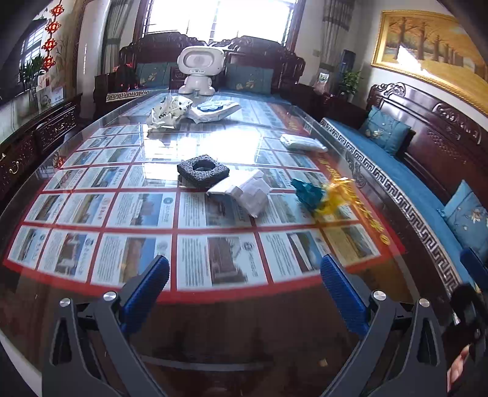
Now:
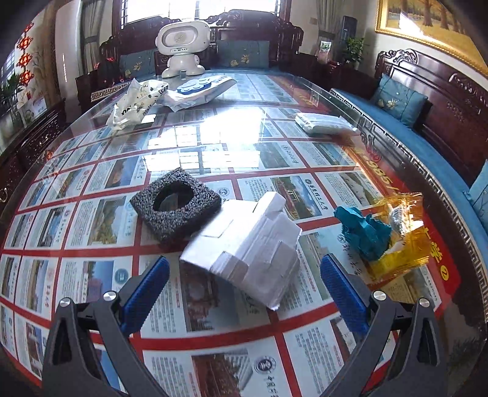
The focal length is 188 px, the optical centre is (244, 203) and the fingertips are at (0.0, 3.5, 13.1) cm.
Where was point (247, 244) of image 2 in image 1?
[243, 184]
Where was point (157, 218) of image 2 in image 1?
[196, 173]
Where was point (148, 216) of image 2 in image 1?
[190, 172]
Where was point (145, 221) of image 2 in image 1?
[186, 175]
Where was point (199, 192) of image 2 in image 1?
[218, 165]
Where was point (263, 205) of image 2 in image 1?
[252, 173]
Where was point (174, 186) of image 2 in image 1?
[203, 162]
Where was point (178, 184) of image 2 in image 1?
[206, 161]
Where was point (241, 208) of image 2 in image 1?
[240, 174]
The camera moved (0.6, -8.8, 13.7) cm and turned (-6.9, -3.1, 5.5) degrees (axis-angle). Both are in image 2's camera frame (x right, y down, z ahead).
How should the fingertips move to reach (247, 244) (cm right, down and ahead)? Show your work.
In image 1: (243, 184)
Lens distortion: small
With the camera's turn undone = (243, 184) rotated by (6.9, 3.1, -5.5) degrees = (250, 160)
Disparity in y = 160 − 244 = -84 px
Pixels from centre = 160 − 203 = -43 px
Depth = (focal length × move down − pixels from centre × move ahead) ÷ disparity = (188 × (-8.8) − (-43) × 13.7) ÷ (-84) = (-1654.4 − (-589.1)) ÷ (-84) = -1065.3 ÷ (-84) = 12.7 cm
Right of the camera = (x − centre x) × depth ÷ focal length = (247 − 244) × 12.7 ÷ 188 = 0.2 cm
Down from the camera = (y − centre y) × depth ÷ focal length = (244 − 203) × 12.7 ÷ 188 = 2.8 cm
From the fingertips = (right, down, depth) − fingertips = (0.2, 2.8, 12.7) − (0.0, 3.5, 13.1) = (0.2, -0.7, -0.4) cm
Would the fingertips close on that exact spot? yes
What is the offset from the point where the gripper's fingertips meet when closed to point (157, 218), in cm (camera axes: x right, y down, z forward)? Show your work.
In image 1: (196, 173)
Lens distortion: small
With the camera's turn undone = (196, 173) rotated by (6.9, 3.1, -5.5) degrees = (202, 154)
Disparity in y = 154 − 218 = -64 px
Pixels from centre = 154 − 203 = -49 px
Depth = (focal length × move down − pixels from centre × move ahead) ÷ disparity = (188 × (-8.8) − (-49) × 13.7) ÷ (-64) = (-1654.4 − (-671.3)) ÷ (-64) = -983.1 ÷ (-64) = 15.4 cm
Right of the camera ≈ -7.8 cm
Down from the camera ≈ 1.3 cm
From the fingertips = (right, down, depth) − fingertips = (-7.8, 1.3, 15.4) − (0.0, 3.5, 13.1) = (-7.8, -2.2, 2.3) cm
Would the fingertips close on that exact spot? no
